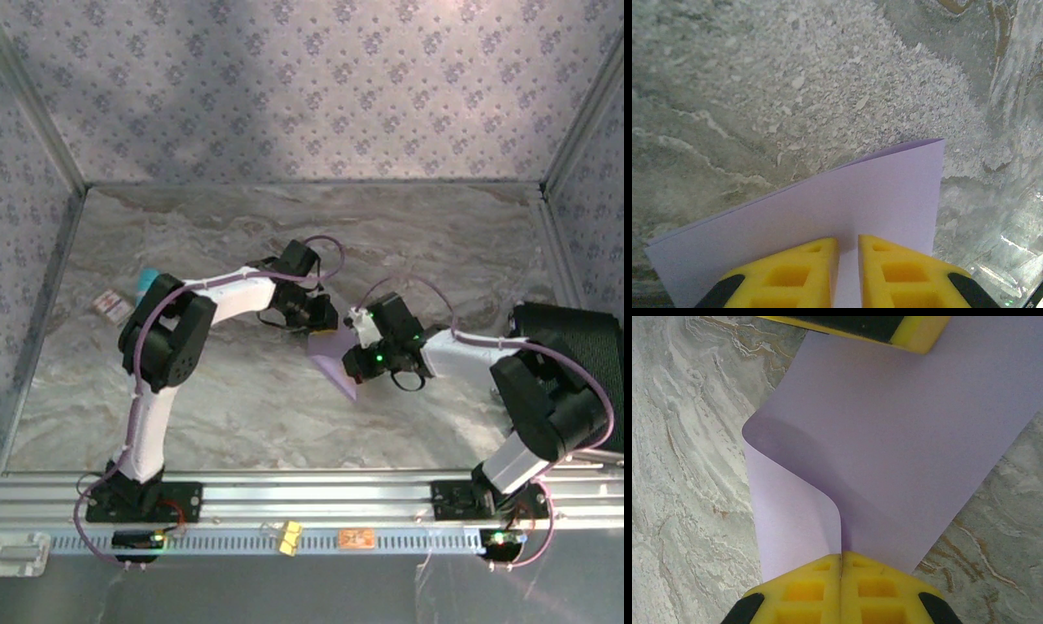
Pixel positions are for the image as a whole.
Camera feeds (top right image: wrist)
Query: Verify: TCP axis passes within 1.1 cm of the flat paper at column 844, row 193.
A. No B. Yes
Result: A.
